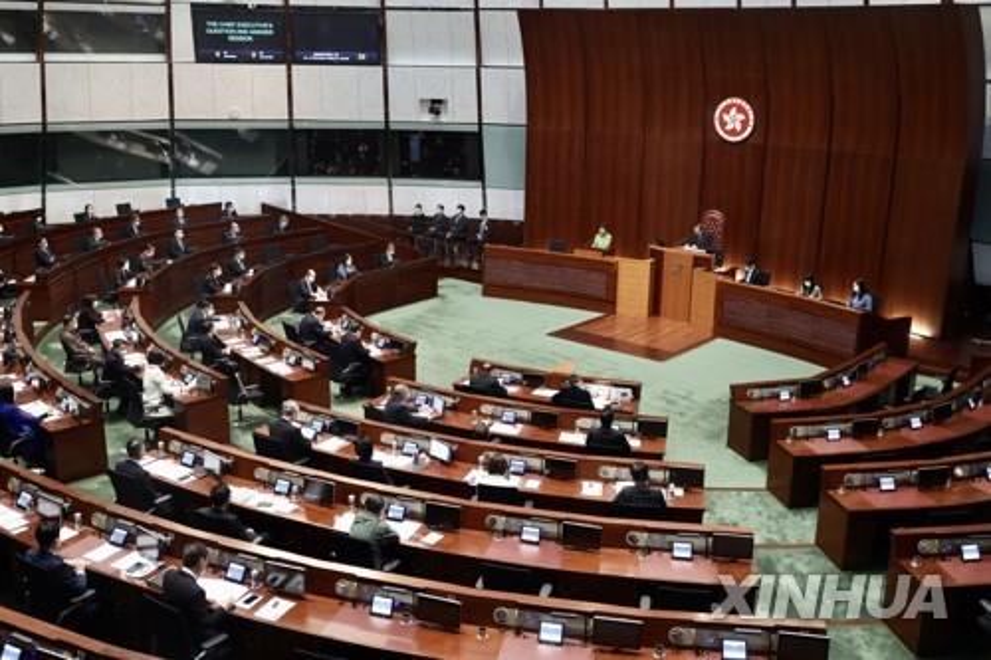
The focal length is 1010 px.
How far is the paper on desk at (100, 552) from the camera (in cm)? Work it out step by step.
Endpoints: (82, 555), (122, 550)
Actual size ~ 30.7 cm
Size in the image = sqrt((122 - 82)**2 + (555 - 550)**2) = 40 px
Distance = focal length * actual size / size in the image = 1010 * 30.7 / 40 = 775.2 cm
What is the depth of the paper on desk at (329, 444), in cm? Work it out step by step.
Endpoints: (317, 440), (349, 446)
Actual size ~ 31.8 cm
Size in the image = sqrt((349 - 317)**2 + (446 - 440)**2) = 33 px
Distance = focal length * actual size / size in the image = 1010 * 31.8 / 33 = 973.3 cm
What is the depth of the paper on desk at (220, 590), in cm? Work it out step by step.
Endpoints: (198, 579), (245, 595)
Actual size ~ 35.6 cm
Size in the image = sqrt((245 - 198)**2 + (595 - 579)**2) = 50 px
Distance = focal length * actual size / size in the image = 1010 * 35.6 / 50 = 719.1 cm
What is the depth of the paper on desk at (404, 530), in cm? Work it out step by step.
Endpoints: (389, 526), (422, 524)
Actual size ~ 26.6 cm
Size in the image = sqrt((422 - 389)**2 + (526 - 524)**2) = 33 px
Distance = focal length * actual size / size in the image = 1010 * 26.6 / 33 = 814.1 cm
